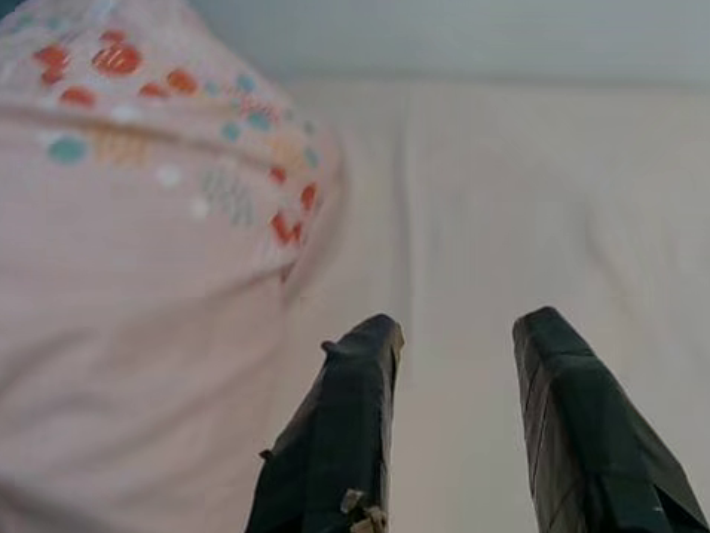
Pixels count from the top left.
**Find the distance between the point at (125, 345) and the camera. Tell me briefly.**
About 15.2in from the camera.

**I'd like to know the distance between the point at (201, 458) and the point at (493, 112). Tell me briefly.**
They're about 27.6in apart.

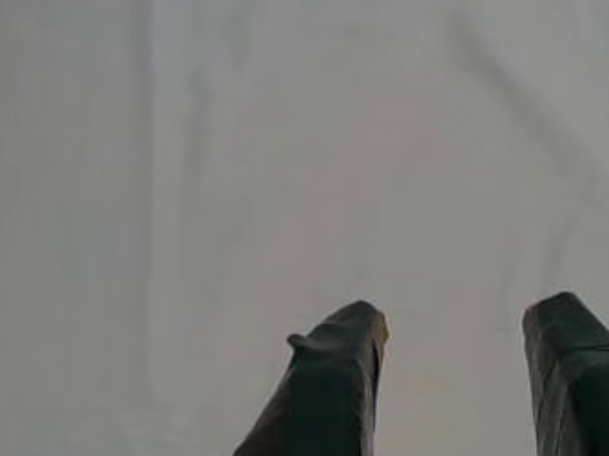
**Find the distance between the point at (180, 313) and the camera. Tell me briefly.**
About 13.0in from the camera.

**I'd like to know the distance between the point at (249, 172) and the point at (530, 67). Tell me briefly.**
They're about 6.3in apart.

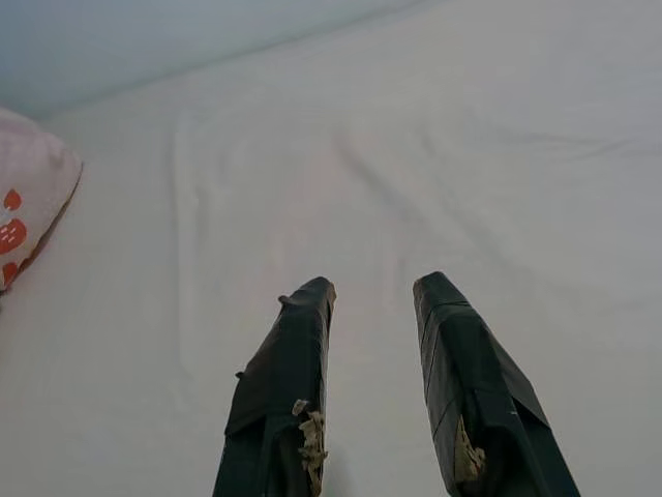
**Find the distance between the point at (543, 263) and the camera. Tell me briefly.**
About 10.6in from the camera.

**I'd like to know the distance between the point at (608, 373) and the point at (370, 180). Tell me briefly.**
They're about 9.3in apart.

